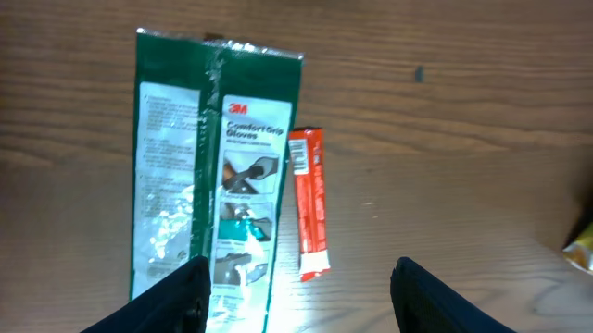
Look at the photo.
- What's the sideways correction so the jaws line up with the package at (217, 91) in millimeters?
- For the package at (217, 91): 70 mm to the left.
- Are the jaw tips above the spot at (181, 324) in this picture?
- Yes.
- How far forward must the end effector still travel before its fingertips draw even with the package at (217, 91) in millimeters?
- 191 mm in the pointing direction.
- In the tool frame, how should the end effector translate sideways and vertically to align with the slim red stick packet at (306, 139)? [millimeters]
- The sideways and vertical offset from the gripper's axis to the slim red stick packet at (306, 139) is 7 mm to the right and 30 mm down.
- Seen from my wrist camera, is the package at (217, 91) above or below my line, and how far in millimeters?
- A correction of 17 mm up.
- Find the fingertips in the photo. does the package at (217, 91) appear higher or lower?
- The package at (217, 91) is higher in the photo.
